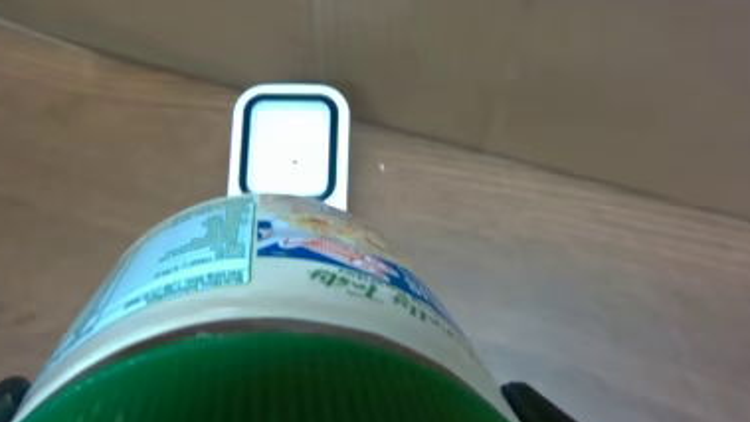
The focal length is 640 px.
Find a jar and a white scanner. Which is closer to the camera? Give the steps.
Jar: at (272, 403), depth ~ 6.3 cm
White scanner: at (289, 147), depth ~ 47.7 cm
Comparison: 6.3 < 47.7
Answer: jar
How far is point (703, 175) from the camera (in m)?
0.464
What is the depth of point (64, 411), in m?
0.068
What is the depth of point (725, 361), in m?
0.445
